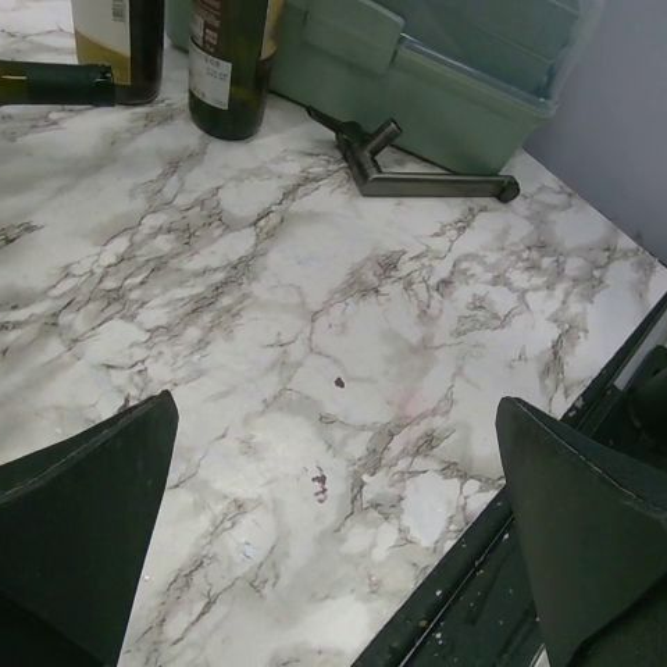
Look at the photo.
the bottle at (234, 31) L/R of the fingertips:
Left
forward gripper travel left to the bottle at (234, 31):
16.9 inches
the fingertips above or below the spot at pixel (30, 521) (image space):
Above
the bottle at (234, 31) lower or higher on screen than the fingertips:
Higher
